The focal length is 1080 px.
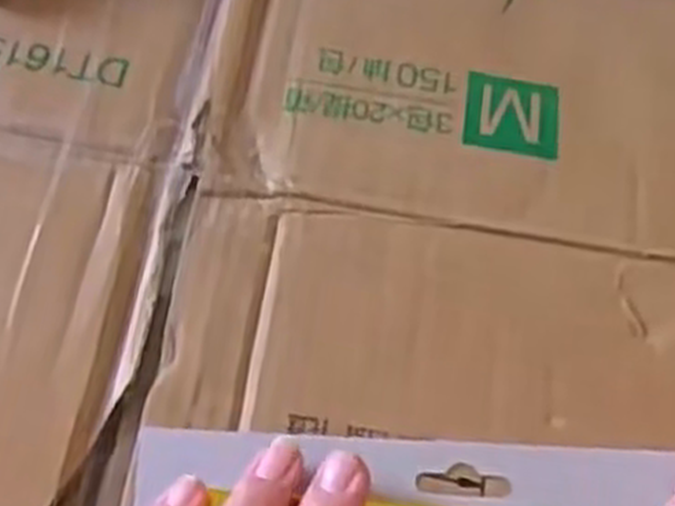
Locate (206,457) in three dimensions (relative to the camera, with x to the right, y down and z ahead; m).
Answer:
(-0.039, 0.061, 0.324)

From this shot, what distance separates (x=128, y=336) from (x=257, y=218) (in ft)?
0.20

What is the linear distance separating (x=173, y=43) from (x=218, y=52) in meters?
0.02

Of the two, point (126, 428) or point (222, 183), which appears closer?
point (126, 428)

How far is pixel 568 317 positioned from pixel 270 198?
105mm

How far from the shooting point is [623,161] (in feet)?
1.27

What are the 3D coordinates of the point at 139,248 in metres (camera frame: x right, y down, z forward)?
(-0.066, -0.001, 0.354)

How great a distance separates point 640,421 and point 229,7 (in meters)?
0.21

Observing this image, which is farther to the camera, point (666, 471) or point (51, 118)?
point (51, 118)

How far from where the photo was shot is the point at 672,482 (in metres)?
0.33

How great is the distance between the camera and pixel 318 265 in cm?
35.7

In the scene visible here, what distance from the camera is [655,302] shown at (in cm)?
36.3

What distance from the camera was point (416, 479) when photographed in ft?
1.08

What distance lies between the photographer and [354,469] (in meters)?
0.31

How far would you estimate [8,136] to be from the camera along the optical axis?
37.0 cm

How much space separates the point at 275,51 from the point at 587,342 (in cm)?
15.3

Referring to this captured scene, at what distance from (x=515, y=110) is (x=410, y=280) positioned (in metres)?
0.08

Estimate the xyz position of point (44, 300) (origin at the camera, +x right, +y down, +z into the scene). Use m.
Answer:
(-0.094, 0.016, 0.341)

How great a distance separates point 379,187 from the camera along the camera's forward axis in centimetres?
37.4

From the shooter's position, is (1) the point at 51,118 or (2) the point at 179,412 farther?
(1) the point at 51,118

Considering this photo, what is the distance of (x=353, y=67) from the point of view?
39.9cm
